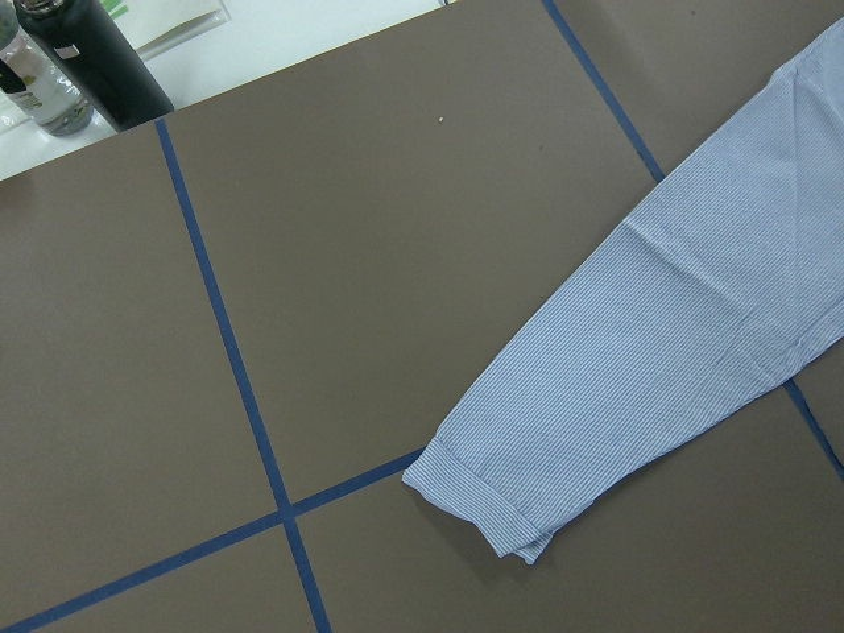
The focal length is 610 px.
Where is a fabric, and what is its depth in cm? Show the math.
Location: (704, 302)
Edges: (609, 235), (761, 394)
Size in pixels = sqrt((761 - 609)**2 + (394 - 235)**2) = 220 px
True size ~ 17.3 cm
Distance = focal length * true size / size in pixels = 610 * 17.3 / 220 = 48.0 cm
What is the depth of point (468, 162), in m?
0.562
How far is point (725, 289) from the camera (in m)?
0.506
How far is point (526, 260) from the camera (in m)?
0.529
